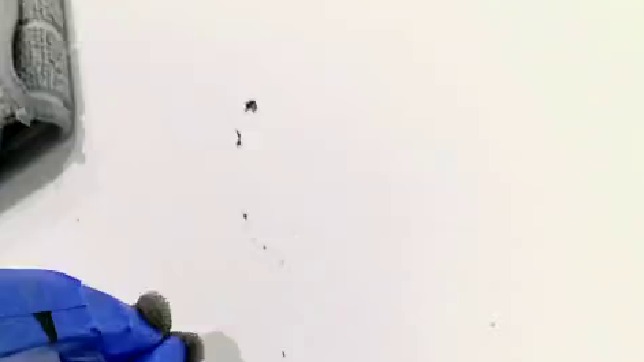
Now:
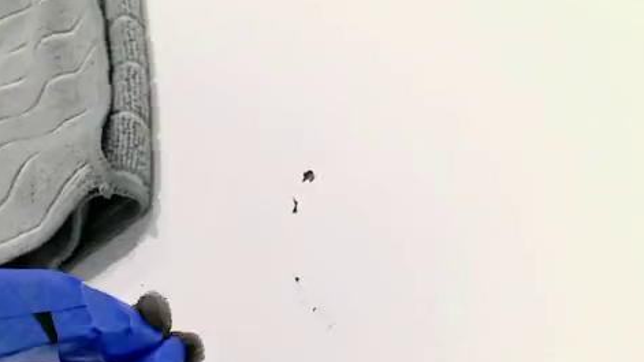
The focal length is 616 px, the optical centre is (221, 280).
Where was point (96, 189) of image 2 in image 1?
[12, 114]
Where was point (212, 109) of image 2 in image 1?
[138, 20]
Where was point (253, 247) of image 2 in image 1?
[193, 181]
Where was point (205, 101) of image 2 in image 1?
[129, 10]
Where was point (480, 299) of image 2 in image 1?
[428, 242]
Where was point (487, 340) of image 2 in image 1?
[434, 283]
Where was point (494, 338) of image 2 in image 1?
[440, 280]
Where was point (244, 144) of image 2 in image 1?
[176, 63]
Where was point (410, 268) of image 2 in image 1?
[359, 208]
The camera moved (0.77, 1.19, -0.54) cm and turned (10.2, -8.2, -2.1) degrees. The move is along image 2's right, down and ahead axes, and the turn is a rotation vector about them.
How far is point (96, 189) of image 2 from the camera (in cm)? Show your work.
Same point in image 1: (12, 114)
Lens distortion: small
With the camera's turn undone = (12, 114) rotated by (-10.2, 8.2, 2.1) degrees = (115, 226)
Parallax in y = 226 - 189 = 37 px
Pixels from centre = 226 - 280 = -54 px
Depth = (focal length * move down - pixels from centre * move ahead) / parallax = (616 * 1.19 - (-54) * (-0.54)) / 37 = (733.04 - 29.16) / 37 = 703.88 / 37 = 19.0 cm
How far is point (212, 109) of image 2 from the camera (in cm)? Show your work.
Same point in image 1: (138, 20)
Lens distortion: small
With the camera's turn undone = (138, 20) rotated by (-10.2, 8.2, 2.1) degrees = (236, 142)
Parallax in y = 142 - 109 = 33 px
Pixels from centre = 142 - 280 = -138 px
Depth = (focal length * move down - pixels from centre * move ahead) / parallax = (616 * 1.19 - (-138) * (-0.54)) / 33 = (733.04 - 74.52) / 33 = 658.52 / 33 = 20.0 cm
